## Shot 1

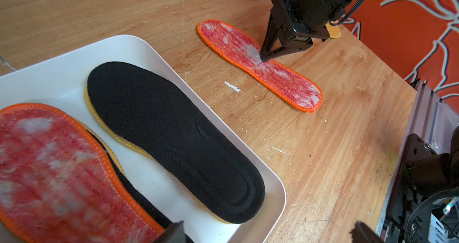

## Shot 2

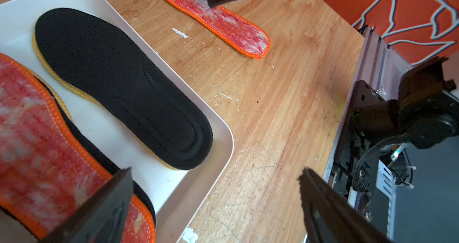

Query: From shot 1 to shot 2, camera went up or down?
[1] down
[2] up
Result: [1]
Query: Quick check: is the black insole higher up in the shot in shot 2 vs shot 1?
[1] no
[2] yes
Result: [2]
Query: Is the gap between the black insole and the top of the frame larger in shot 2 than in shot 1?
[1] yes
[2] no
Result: [2]
